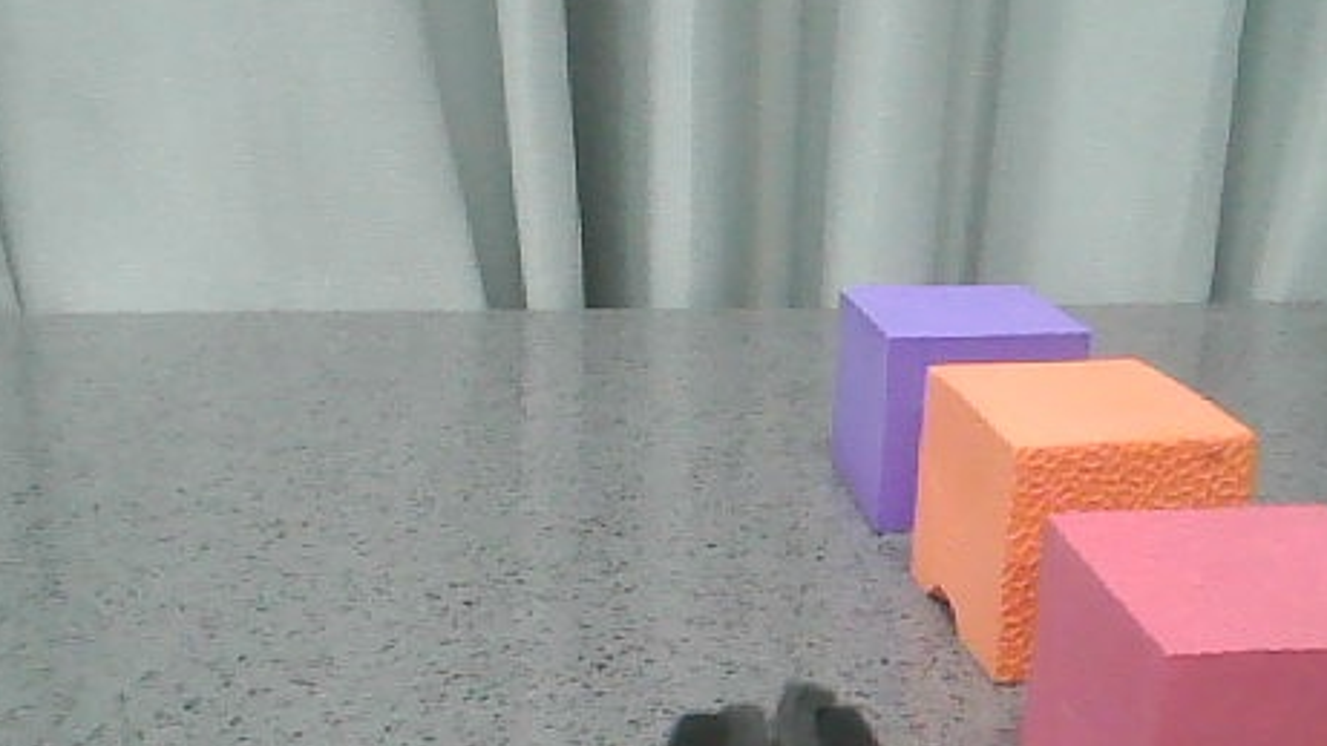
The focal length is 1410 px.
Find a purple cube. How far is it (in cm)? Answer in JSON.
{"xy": [899, 329], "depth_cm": 40.2}
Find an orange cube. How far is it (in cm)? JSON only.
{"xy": [1029, 439], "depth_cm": 31.5}
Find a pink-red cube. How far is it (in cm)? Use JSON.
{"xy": [1265, 704], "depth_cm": 22.9}
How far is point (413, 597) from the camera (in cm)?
36.7
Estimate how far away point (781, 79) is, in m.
0.666
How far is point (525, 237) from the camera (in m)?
0.644
